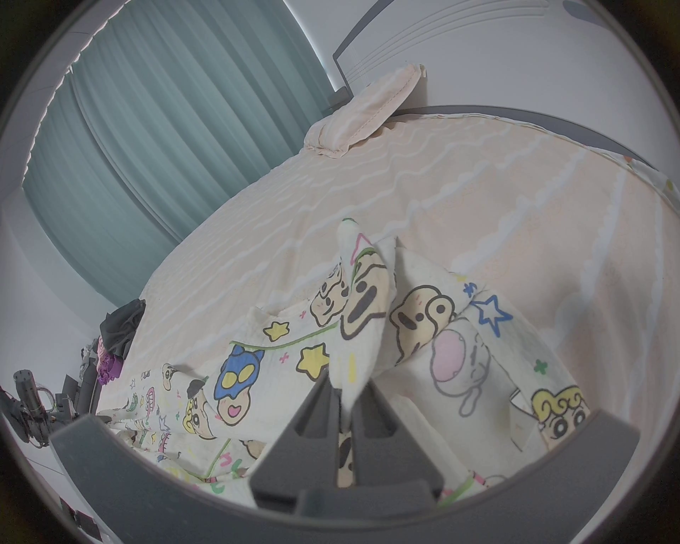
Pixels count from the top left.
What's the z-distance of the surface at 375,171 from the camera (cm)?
About 28.0 centimetres.
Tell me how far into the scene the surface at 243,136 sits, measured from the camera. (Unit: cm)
About 103.9 centimetres.
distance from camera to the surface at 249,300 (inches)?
About 8.0 inches.
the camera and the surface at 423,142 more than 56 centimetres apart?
No.
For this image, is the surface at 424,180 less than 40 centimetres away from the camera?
Yes.
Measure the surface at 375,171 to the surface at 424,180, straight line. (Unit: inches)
About 4.2 inches.
